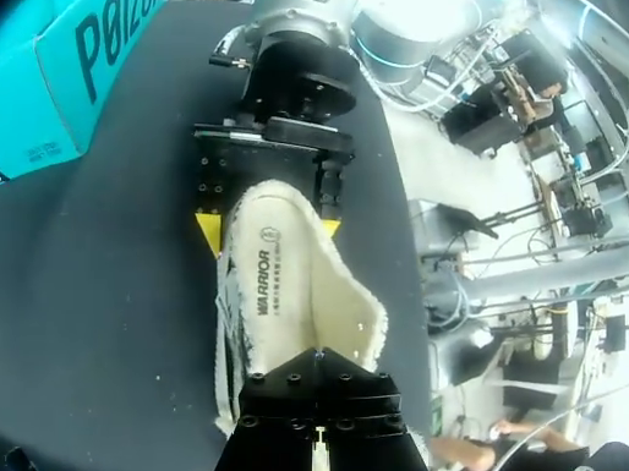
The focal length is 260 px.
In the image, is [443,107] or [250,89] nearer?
[250,89]

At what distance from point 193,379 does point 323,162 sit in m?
0.21

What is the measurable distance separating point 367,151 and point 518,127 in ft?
6.80

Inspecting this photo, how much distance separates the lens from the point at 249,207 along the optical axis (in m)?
0.19

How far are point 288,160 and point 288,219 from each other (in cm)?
9.0

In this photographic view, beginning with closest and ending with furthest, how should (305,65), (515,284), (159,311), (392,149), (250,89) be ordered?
1. (305,65)
2. (250,89)
3. (159,311)
4. (392,149)
5. (515,284)

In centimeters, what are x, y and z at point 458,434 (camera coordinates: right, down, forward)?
(96.7, 130.3, 113.5)

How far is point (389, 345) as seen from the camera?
0.844 ft

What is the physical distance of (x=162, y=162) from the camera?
212mm

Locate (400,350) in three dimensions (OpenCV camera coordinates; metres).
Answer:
(0.098, 0.129, 0.261)

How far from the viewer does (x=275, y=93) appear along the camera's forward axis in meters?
0.15

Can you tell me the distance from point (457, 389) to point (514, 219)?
1.08 m

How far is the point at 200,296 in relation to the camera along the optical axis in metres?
0.20

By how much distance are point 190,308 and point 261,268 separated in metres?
0.07

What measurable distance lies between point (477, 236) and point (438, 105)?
44.06 inches

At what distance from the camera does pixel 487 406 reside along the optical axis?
1320mm

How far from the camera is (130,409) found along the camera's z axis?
13.8cm

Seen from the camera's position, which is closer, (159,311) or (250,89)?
(250,89)

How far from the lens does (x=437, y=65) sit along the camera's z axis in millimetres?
1348

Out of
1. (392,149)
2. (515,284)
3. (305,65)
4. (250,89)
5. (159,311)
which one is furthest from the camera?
(515,284)

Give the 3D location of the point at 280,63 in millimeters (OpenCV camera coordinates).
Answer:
(-20, -101, 125)

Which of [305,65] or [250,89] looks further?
[250,89]

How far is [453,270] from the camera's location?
1.02 meters
